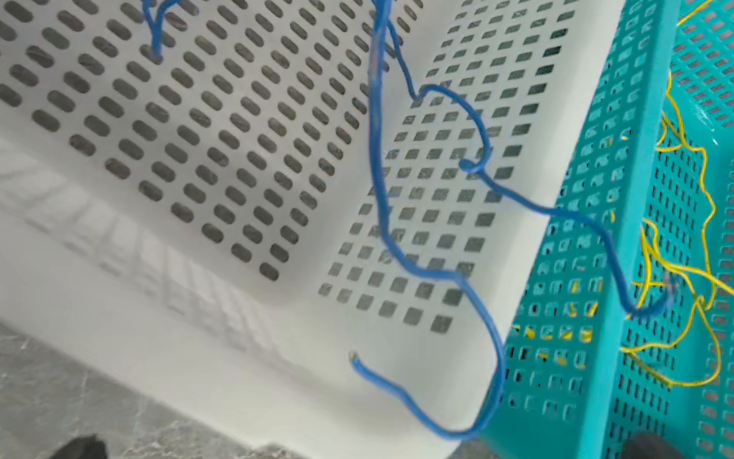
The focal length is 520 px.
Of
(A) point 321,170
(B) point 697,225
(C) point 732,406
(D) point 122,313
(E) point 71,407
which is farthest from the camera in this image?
(B) point 697,225

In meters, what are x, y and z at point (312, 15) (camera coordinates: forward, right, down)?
(0.263, -0.028, -0.105)

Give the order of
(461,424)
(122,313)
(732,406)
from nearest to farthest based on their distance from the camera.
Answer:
(122,313)
(461,424)
(732,406)

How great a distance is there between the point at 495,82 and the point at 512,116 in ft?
0.095

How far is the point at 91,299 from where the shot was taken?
0.122m

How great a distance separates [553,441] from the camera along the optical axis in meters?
0.223

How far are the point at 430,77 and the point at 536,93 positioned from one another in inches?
2.75

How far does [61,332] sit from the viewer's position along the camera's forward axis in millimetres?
119

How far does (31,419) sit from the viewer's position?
0.668 ft

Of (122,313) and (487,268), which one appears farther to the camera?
(487,268)

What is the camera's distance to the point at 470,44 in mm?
269

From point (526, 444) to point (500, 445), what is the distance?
0.075ft

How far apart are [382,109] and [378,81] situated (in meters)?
0.014

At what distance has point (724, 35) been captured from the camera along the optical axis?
1.188 feet

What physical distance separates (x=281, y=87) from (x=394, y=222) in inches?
3.36

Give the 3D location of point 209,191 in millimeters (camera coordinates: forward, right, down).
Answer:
(233, -71, -17)

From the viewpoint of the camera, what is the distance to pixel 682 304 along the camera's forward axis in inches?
15.99

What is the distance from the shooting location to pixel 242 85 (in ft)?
0.794

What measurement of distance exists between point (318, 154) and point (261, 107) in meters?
0.036

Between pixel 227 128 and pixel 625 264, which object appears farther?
pixel 227 128

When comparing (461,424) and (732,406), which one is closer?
(461,424)

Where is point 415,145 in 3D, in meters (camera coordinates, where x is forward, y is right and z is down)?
(0.253, 0.024, -0.039)

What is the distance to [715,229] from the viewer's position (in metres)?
0.429
